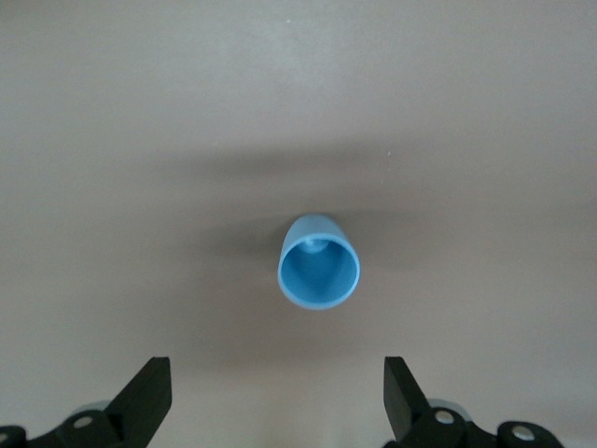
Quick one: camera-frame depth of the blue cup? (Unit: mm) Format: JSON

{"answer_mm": 435}

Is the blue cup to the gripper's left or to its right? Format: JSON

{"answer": "right"}

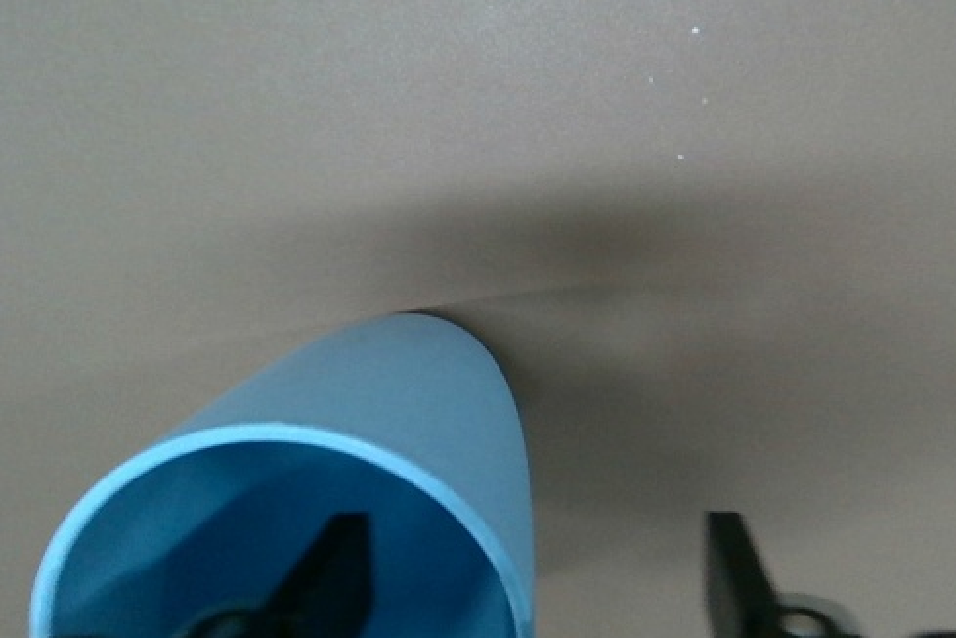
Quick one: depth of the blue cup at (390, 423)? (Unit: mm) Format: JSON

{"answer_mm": 126}

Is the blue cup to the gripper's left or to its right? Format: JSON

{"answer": "left"}

